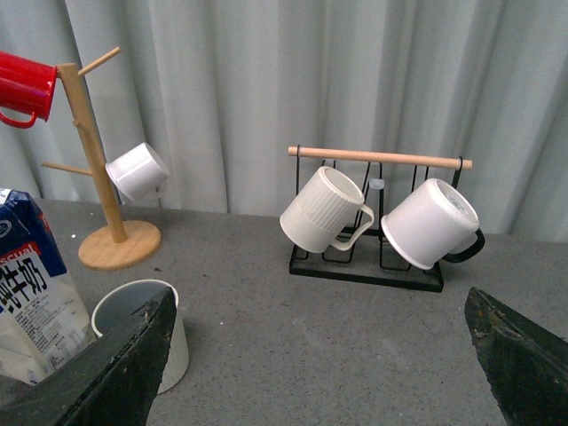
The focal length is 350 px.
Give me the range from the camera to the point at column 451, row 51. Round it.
I'd say 20 inches.
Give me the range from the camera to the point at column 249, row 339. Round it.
I'd say 17 inches.
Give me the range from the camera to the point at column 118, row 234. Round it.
I'd say 23 inches.
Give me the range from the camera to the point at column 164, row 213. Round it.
I'd say 28 inches.
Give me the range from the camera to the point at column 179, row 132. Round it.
I'd say 24 inches.
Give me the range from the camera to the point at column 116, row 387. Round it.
I'd say 3 inches.
